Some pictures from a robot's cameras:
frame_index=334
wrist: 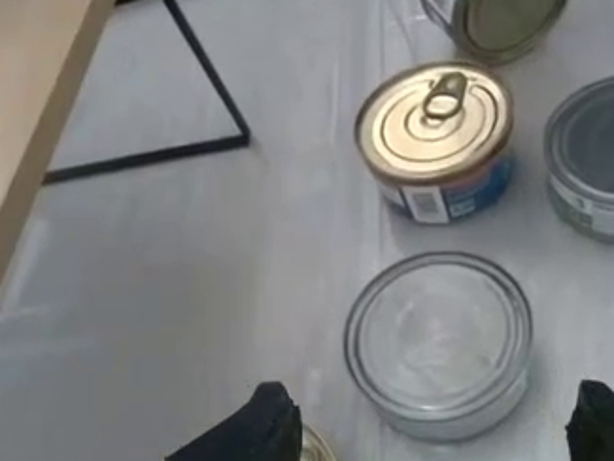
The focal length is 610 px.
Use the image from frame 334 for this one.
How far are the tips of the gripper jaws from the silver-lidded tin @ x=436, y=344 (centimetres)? The silver-lidded tin @ x=436, y=344 is 16.5 cm away.
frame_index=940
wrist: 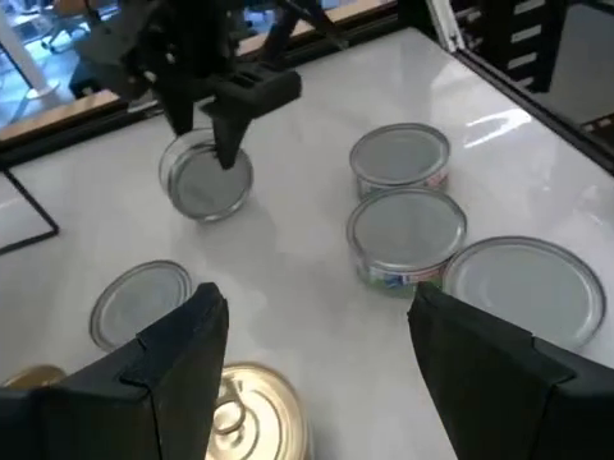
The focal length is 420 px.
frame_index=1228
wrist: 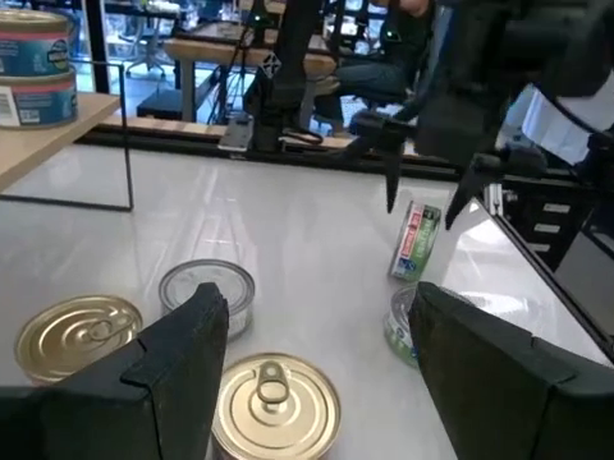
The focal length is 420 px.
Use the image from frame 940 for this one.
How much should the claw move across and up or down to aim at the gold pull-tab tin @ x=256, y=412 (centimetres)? 2.3 cm to the left and 11.5 cm down, then it's aligned.
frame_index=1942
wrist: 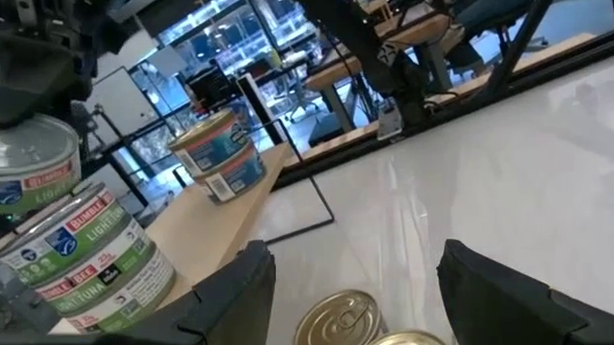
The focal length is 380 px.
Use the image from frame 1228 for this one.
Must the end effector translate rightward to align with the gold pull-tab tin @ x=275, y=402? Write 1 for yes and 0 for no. 0
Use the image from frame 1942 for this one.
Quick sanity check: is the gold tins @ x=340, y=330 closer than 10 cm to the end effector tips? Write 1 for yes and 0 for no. 0
